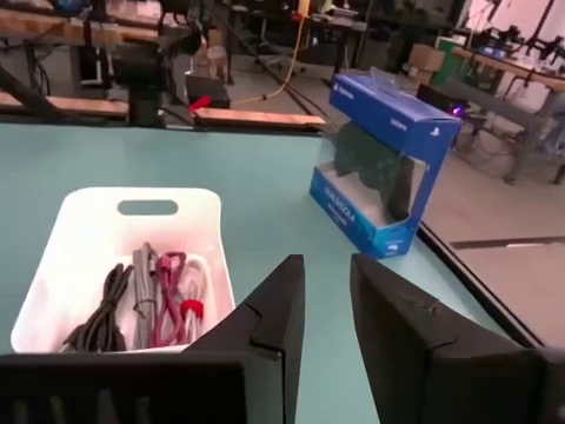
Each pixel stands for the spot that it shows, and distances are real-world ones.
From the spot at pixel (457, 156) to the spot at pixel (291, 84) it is 1.86 m.
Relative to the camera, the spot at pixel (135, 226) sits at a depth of 0.40 m.
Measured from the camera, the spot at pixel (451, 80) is 3.52 m away.
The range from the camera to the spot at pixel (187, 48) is 0.84 m.
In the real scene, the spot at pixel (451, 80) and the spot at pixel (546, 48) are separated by 0.78 m, point to point.
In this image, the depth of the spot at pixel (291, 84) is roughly 4.12 m.
